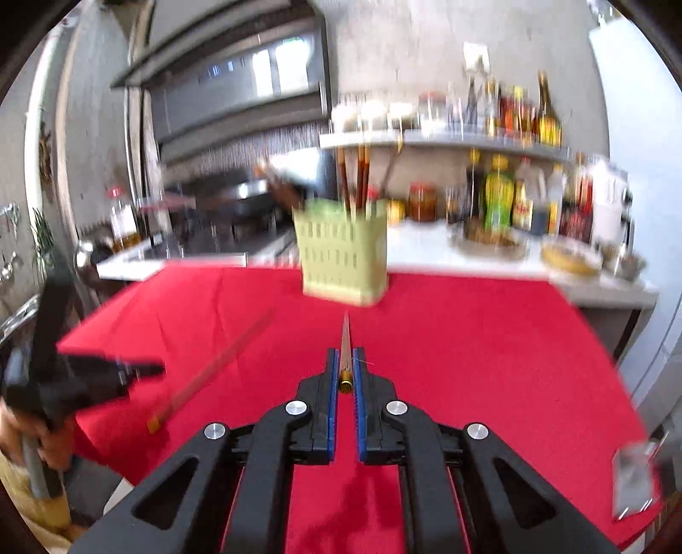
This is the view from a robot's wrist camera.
Between the green utensil holder seen at (341, 255) and the surface at (547, 148), how much farther out is the latter, in cm? Number only. 12.3
i need the depth for the surface at (479, 224)
I need it in cm. Number only. 64.5
What's the z-distance of the surface at (170, 387) from the camera, in cm? Number only. 25.6
Give the depth of the surface at (223, 206) relative to the camera. I need it in cm. Number only. 65.6
What's the depth to the surface at (457, 99), in cm? Number only. 56.8
